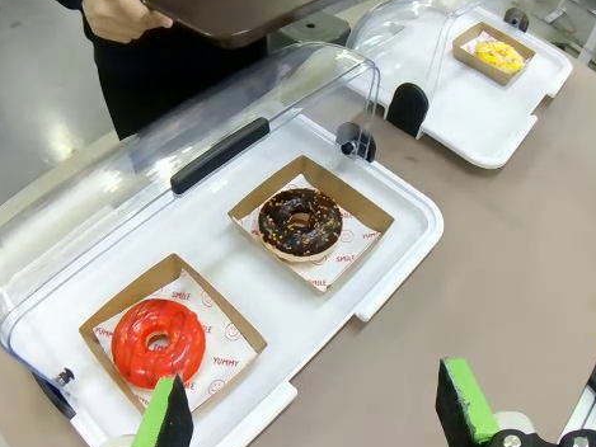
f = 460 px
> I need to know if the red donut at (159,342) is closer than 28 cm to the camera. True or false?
false
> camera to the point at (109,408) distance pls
That's 38.8 cm.
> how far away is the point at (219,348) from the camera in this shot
It's about 44.0 cm away.
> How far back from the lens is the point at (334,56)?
Roughly 45.2 cm.
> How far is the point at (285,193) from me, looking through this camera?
The depth is 52.7 cm.
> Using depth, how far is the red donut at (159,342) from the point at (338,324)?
My estimate is 17.7 cm.
